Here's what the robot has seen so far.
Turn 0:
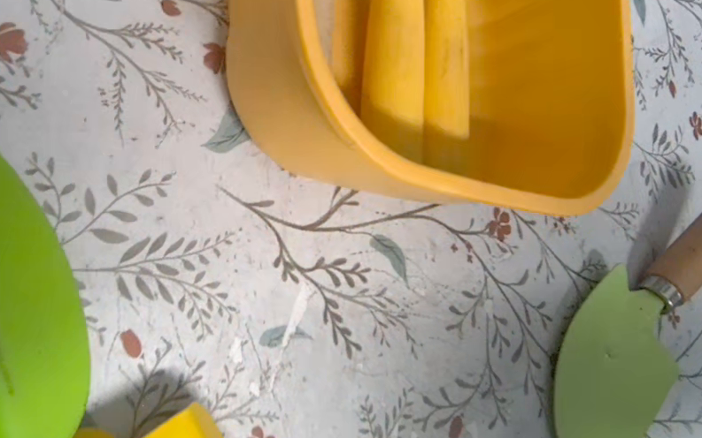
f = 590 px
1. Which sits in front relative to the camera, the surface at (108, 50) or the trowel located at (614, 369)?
the surface at (108, 50)
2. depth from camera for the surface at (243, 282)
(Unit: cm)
22.1 cm
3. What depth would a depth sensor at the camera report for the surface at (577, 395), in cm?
33.4 cm
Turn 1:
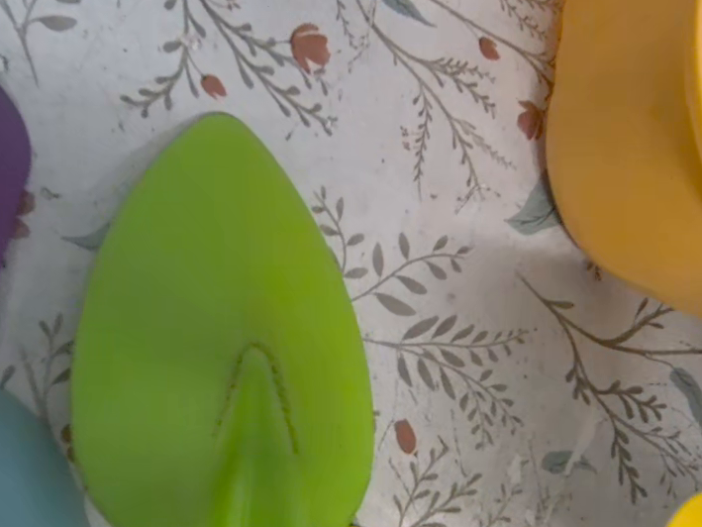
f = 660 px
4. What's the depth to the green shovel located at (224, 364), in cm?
14.0 cm
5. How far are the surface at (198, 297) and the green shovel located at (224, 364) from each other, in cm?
1.5 cm
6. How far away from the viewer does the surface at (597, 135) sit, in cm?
19.6 cm
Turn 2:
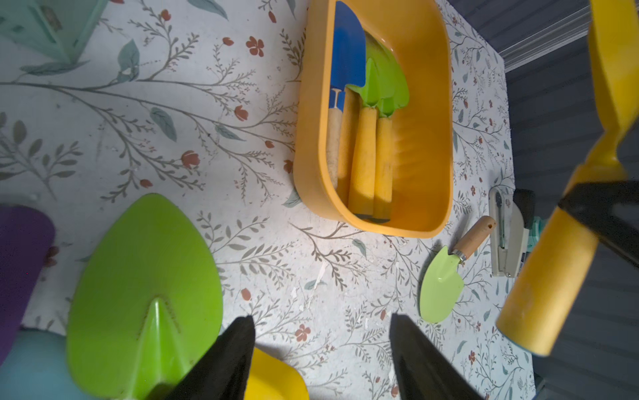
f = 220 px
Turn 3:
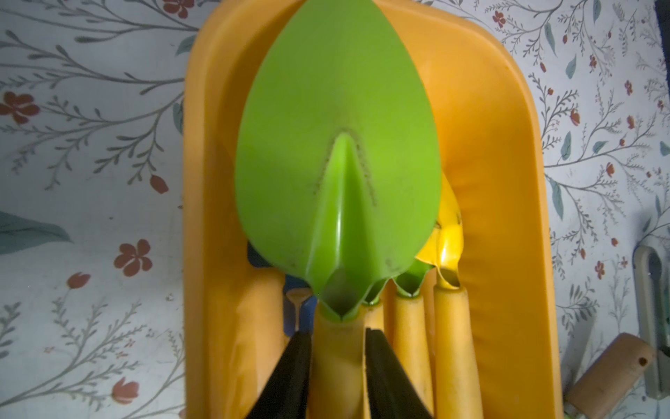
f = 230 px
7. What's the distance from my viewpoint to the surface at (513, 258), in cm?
13.1 cm
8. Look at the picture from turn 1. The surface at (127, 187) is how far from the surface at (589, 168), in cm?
12.7 cm
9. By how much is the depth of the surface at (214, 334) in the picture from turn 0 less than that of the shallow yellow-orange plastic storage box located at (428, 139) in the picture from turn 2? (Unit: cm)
4.5 cm
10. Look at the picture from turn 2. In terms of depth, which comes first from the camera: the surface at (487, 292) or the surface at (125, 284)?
the surface at (125, 284)
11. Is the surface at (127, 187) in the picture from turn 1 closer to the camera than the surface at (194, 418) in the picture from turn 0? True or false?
true
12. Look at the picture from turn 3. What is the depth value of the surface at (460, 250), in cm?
13.0 cm
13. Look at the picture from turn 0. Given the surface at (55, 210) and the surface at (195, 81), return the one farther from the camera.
the surface at (195, 81)
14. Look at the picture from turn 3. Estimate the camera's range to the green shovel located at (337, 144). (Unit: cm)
7.2 cm
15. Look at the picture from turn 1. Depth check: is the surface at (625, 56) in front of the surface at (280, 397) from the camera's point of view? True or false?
false
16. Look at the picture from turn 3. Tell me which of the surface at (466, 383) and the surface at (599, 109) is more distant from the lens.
the surface at (599, 109)
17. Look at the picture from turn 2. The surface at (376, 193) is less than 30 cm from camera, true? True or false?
true
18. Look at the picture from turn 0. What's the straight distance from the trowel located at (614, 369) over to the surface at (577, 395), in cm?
3.2 cm
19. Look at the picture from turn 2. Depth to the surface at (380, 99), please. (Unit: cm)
23.1 cm
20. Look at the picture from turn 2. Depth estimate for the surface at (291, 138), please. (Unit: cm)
20.5 cm
